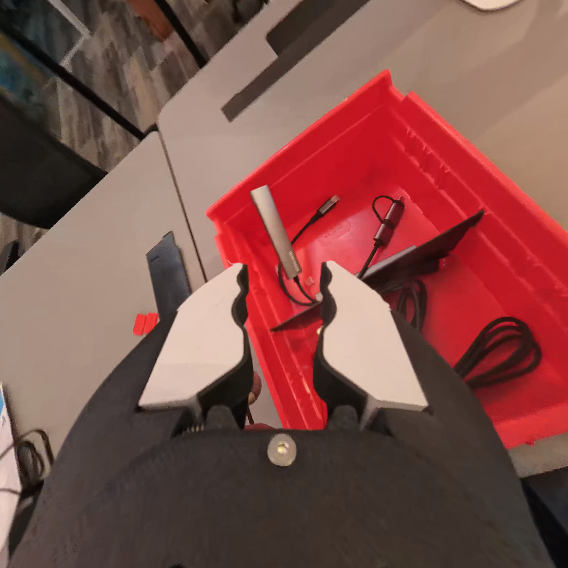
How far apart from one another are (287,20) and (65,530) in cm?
62.9

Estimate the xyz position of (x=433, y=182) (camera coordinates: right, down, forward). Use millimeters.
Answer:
(137, -93, 218)

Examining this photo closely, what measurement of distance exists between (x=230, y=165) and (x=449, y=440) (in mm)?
442

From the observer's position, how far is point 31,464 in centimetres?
47.6

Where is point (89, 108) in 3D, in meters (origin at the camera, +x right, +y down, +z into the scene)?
(-1.856, -1.675, 2.274)

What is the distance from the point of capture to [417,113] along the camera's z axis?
0.20 meters

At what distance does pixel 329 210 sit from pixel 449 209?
13.2 centimetres

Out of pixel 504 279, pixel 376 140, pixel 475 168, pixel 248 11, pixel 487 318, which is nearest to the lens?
pixel 475 168

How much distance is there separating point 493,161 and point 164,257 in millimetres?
483

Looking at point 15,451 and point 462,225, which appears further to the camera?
point 15,451

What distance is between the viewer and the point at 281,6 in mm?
431

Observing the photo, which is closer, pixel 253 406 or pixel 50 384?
pixel 253 406

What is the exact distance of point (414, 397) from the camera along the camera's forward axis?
0.204 ft

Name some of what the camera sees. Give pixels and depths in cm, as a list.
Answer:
- black divider panel (430,255): 21.8 cm
- red plastic bin (430,172): 21.6 cm
- slim grey metal hub (275,235): 25.9 cm

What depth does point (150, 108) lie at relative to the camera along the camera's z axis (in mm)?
1832

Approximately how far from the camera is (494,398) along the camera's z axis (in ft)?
0.67

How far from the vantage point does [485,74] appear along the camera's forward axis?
267mm

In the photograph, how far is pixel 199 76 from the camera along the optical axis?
19.33 inches
